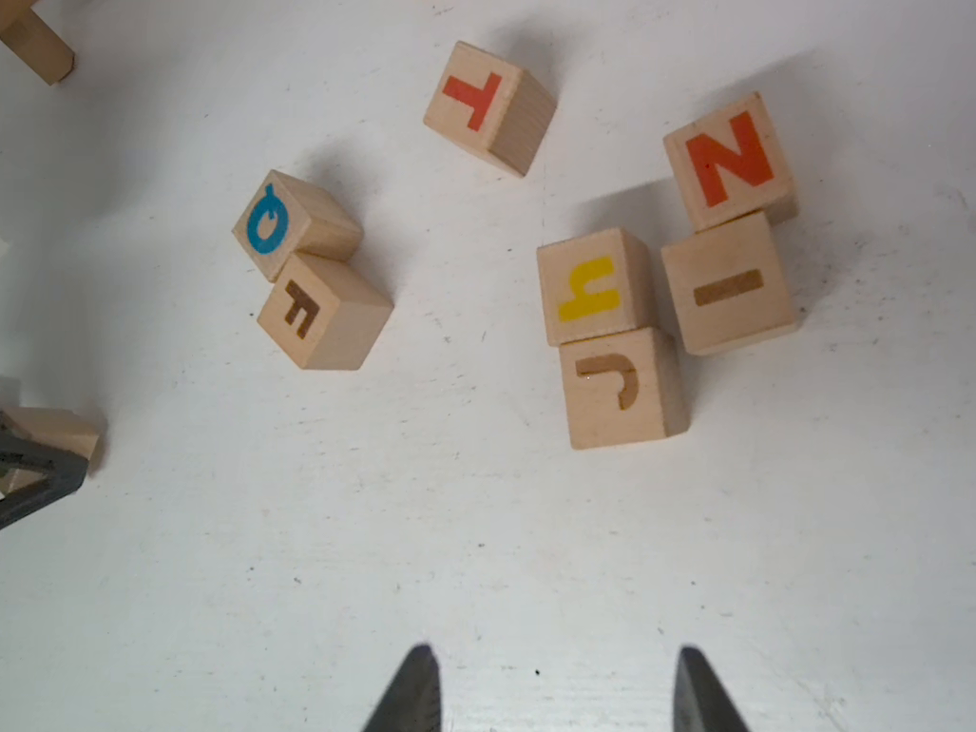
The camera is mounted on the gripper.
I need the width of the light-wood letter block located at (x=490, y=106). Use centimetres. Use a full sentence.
The span of the light-wood letter block located at (x=490, y=106) from edge to edge is 3.9 cm.
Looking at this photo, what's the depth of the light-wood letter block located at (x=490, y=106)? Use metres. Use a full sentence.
The light-wood letter block located at (x=490, y=106) has a depth from the camera of 0.209 m.
